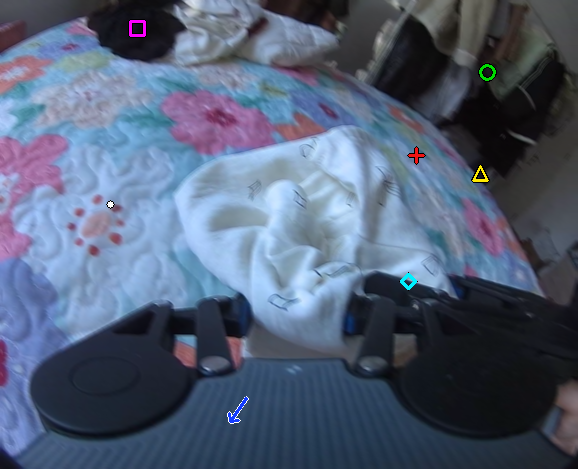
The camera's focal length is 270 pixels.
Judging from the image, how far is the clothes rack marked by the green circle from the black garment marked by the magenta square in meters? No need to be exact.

1.62 meters

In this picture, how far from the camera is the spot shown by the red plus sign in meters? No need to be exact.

0.57 meters

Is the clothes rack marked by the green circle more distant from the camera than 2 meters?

no

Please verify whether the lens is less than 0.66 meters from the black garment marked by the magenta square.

yes

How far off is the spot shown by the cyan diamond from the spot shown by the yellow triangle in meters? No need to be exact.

2.15 meters

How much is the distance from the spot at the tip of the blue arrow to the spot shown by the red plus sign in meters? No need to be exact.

0.64 meters

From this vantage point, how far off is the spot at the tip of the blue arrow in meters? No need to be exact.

0.04 meters

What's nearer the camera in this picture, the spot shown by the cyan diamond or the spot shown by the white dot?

the spot shown by the cyan diamond

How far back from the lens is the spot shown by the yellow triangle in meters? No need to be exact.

1.70 meters

